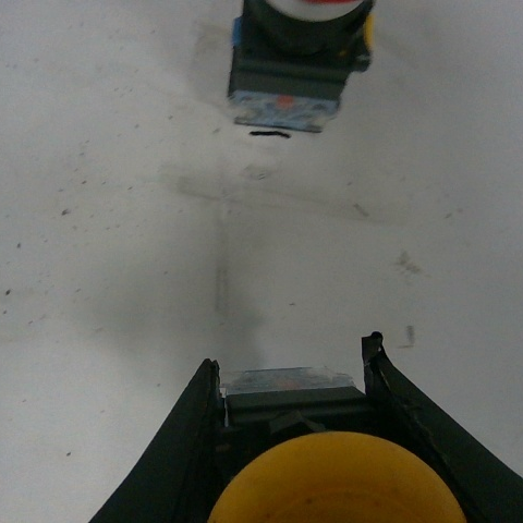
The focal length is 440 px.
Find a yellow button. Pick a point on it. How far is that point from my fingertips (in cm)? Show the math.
Where the fingertips would meet: pixel (275, 364), depth ≈ 10.0 cm
Yellow button: pixel (333, 485), depth ≈ 6.0 cm
Forward = object depth - fingertip depth = 6.0 - 10.0 = -4.0 cm
Right of the fingertips ≈ 0.5 cm
Down from the fingertips ≈ 0.8 cm
Total distance = sqrt(forward^2 + right^2 + down^2) = sqrt((-4.0)^2 + 0.5^2 + 0.8^2) = 4.1 cm
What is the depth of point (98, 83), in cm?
15.8
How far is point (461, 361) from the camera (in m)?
0.153
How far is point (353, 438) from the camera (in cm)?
6.2
